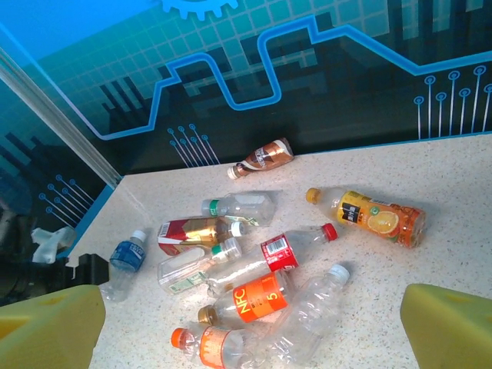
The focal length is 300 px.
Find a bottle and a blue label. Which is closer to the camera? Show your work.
Bottle: at (398, 223), depth: about 44.8 cm
Blue label: at (128, 254), depth: about 65.2 cm
Compare the depths: 44.8 < 65.2
Closer: bottle
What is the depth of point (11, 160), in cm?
79.2
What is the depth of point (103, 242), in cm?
80.5
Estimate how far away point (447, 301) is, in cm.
7.6
